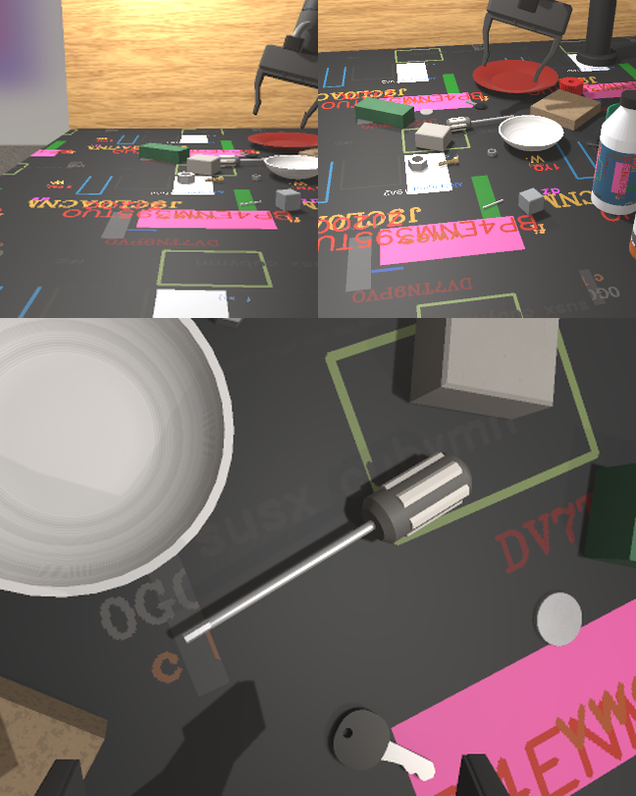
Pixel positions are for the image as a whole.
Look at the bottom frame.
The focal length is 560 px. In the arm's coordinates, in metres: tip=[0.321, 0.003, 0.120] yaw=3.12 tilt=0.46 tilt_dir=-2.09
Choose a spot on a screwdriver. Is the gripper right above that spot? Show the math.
Screwdriver: pixel (381, 517)
Where the gripper would land: (223, 693)
Offset right in the picture ~ 0.055 m
Offset up in the picture ~ 0.065 m
Picture right, in the arm's axes = (cos(yaw), sin(yaw)) = (cos(3.12), sin(3.12)) = (-1.000, 0.022)
Picture up, in the arm's axes = (-sin(yaw), cos(yaw)) = (-0.022, -1.000)
Move = offset right * picture right + offset up * picture up = 0.055 * (-1.000, 0.022) + 0.065 * (-0.022, -1.000) = (-0.056, -0.064) m
Goal = tip + move = (0.321, 0.003) + (-0.056, -0.064) = (0.265, -0.061) m
Length of the move = sqrt((-0.056)**2 + (-0.064)**2) = 0.085 m
Lined up (within 0.02 m)? 0.085 >= 0.02, so no
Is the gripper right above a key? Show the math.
Key: pixel (373, 745)
Where the gripper would land: (223, 693)
Offset right in the picture ~ 0.059 m
Offset up in the picture ~ -0.023 m
Picture right, in the arm's axes = (cos(yaw), sin(yaw)) = (cos(3.12), sin(3.12)) = (-1.000, 0.022)
Picture up, in the arm's axes = (-sin(yaw), cos(yaw)) = (-0.022, -1.000)
Move = offset right * picture right + offset up * picture up = 0.059 * (-1.000, 0.022) + (-0.023) * (-0.022, -1.000) = (-0.058, 0.024) m
Goal = tip + move = (0.321, 0.003) + (-0.058, 0.024) = (0.263, 0.027) m
Length of the move = sqrt((-0.058)**2 + 0.024**2) = 0.063 m
Lined up (within 0.02 m)? 0.063 >= 0.02, so no
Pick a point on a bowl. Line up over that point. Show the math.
Bowl: pixel (75, 430)
Where the gripper would land: (223, 693)
Offset right in the picture ~ -0.051 m
Offset up in the picture ~ 0.094 m
Picture right, in the arm's axes = (cos(yaw), sin(yaw)) = (cos(3.12), sin(3.12)) = (-1.000, 0.022)
Picture up, in the arm's axes = (-sin(yaw), cos(yaw)) = (-0.022, -1.000)
Move = offset right * picture right + offset up * picture up = -0.051 * (-1.000, 0.022) + 0.094 * (-0.022, -1.000) = (0.049, -0.095) m
Goal = tip + move = (0.321, 0.003) + (0.049, -0.095) = (0.370, -0.092) m
Length of the move = sqrt(0.049**2 + (-0.095)**2) = 0.107 m
Lined up before the move (within 0.02 m)? 0.107 >= 0.02, so no
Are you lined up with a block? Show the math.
Block: pixel (485, 351)
Where the gripper would land: (223, 693)
Offset right in the picture ~ 0.092 m
Offset up in the picture ~ 0.126 m
Picture right, in the arm's axes = (cos(yaw), sin(yaw)) = (cos(3.12), sin(3.12)) = (-1.000, 0.022)
Picture up, in the arm's axes = (-sin(yaw), cos(yaw)) = (-0.022, -1.000)
Move = offset right * picture right + offset up * picture up = 0.092 * (-1.000, 0.022) + 0.126 * (-0.022, -1.000) = (-0.095, -0.124) m
Goal = tip + move = (0.321, 0.003) + (-0.095, -0.124) = (0.226, -0.121) m
Length of the move = sqrt((-0.095)**2 + (-0.124)**2) = 0.156 m
Lined up (within 0.02 m)? 0.156 >= 0.02, so no
